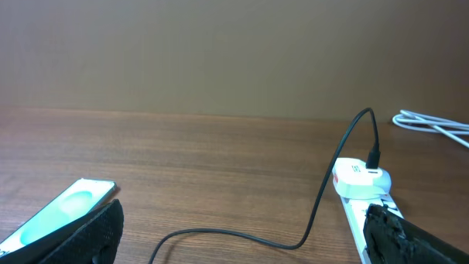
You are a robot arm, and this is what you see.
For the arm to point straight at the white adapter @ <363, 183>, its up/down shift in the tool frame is 5.3 in down.
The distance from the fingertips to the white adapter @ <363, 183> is 11.1 in.
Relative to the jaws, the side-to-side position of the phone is 9.1 in to the left.
